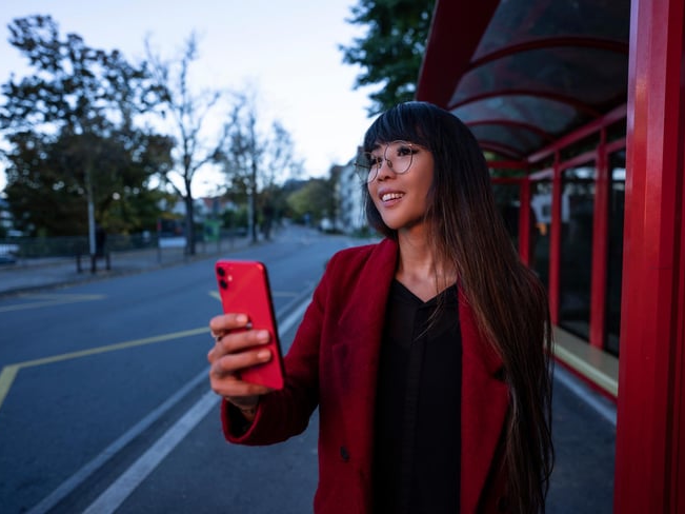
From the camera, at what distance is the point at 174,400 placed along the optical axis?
451cm

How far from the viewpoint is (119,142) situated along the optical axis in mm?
17812

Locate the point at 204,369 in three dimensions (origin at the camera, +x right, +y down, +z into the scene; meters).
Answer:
(-1.63, 1.33, 5.53)

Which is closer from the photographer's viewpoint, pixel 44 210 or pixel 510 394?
pixel 510 394

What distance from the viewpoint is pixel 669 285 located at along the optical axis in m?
1.16

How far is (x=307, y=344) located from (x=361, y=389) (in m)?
0.26

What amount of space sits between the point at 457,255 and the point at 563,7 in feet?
9.69

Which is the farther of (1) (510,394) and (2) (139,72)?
(2) (139,72)

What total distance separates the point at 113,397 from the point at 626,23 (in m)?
5.47

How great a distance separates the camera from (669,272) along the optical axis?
3.80 ft

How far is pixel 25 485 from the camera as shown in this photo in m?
3.08

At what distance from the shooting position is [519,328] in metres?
1.40

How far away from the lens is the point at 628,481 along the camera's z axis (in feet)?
4.21

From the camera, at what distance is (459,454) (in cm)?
133

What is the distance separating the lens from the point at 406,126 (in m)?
1.45

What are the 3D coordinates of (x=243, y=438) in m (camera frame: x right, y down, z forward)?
(-0.25, 0.46, 1.18)

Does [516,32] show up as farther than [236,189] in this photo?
No

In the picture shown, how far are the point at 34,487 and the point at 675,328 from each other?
3.67m

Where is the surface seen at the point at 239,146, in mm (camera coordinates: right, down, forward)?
(-6054, -6485, 27376)

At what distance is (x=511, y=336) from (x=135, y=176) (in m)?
27.6

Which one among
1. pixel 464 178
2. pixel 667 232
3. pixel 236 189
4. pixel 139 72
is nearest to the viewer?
pixel 667 232

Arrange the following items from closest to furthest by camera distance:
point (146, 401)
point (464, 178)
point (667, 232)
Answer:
1. point (667, 232)
2. point (464, 178)
3. point (146, 401)

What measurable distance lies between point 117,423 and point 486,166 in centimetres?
386
